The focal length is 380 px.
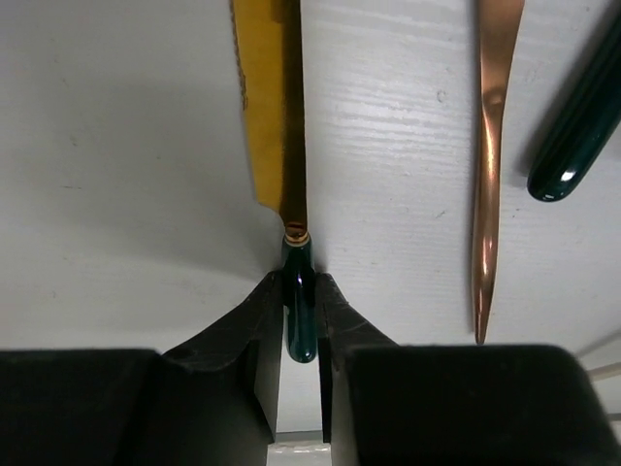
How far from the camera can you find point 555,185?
117 mm

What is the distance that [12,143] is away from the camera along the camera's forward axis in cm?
9.8

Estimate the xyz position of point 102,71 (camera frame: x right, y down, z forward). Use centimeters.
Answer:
(-5.0, -3.9, 8.8)

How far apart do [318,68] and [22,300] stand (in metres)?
0.139

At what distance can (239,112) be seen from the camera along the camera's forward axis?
0.326ft

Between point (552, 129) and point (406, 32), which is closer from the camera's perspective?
point (406, 32)

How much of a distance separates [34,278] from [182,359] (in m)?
0.100

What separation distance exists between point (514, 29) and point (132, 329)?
17.3 centimetres

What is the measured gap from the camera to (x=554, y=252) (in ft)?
0.520

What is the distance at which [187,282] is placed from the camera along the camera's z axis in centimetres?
14.6

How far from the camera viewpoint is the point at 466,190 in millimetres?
128

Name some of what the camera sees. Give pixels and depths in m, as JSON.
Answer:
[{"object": "gold-bladed knife", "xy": [267, 97], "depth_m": 0.097}, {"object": "copper knife", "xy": [488, 194], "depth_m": 0.126}]

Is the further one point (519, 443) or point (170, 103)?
point (170, 103)

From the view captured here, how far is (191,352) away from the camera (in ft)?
0.239

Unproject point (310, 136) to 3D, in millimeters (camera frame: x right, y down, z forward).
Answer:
(-1, -29, 107)

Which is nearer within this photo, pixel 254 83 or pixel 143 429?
pixel 143 429

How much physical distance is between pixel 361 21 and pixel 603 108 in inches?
2.75

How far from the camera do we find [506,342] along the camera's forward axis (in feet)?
0.702
